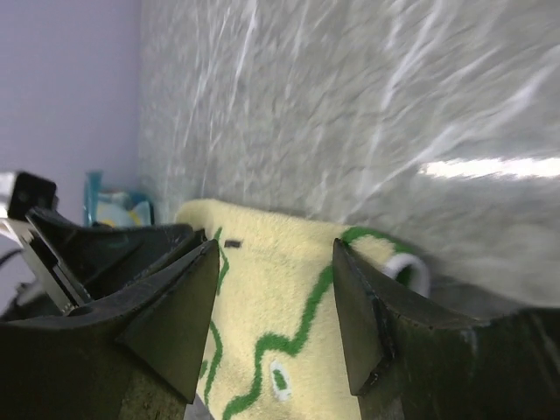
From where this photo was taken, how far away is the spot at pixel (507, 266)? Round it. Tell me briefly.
10 cm or so.
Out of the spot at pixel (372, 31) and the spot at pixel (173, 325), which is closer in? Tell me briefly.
Going with the spot at pixel (173, 325).
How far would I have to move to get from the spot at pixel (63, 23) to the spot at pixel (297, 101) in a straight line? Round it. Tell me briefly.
64 cm
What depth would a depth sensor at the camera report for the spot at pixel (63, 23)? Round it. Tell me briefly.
I'd say 61 cm.
